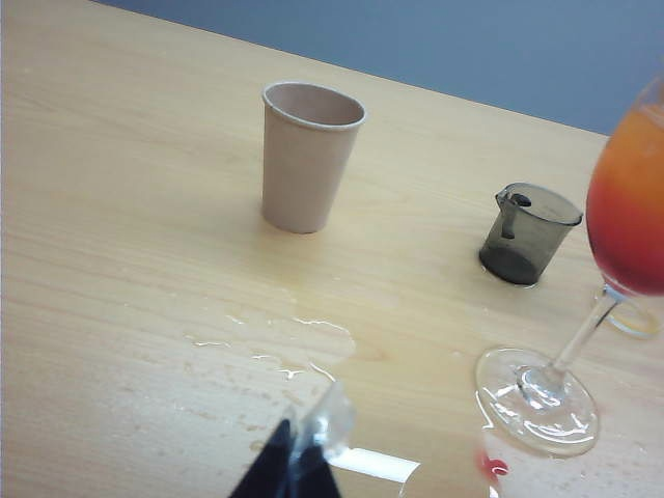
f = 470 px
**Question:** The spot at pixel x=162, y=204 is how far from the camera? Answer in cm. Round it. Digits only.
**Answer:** 35

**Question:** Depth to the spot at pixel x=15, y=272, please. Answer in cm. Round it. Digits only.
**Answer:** 27

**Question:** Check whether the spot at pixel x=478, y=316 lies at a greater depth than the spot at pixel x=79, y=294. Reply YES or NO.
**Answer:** YES.

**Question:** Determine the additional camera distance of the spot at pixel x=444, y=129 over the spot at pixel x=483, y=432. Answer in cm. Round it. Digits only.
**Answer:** 36

